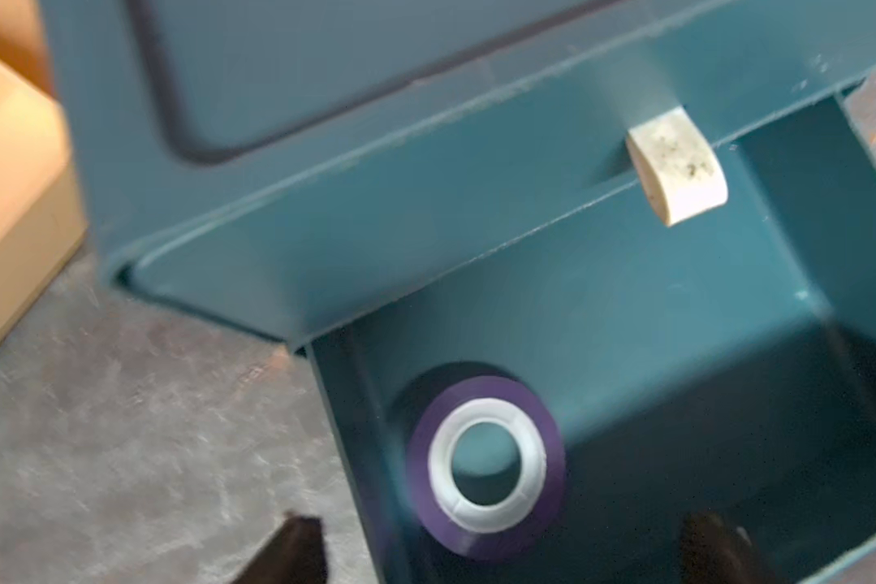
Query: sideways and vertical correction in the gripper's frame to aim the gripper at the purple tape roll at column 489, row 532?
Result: To center the purple tape roll at column 489, row 532 on the tool axis, the gripper moves 0.4 cm to the left and 8.3 cm down.
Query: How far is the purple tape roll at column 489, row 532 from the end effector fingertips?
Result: Around 10.3 cm to the purple tape roll at column 489, row 532.
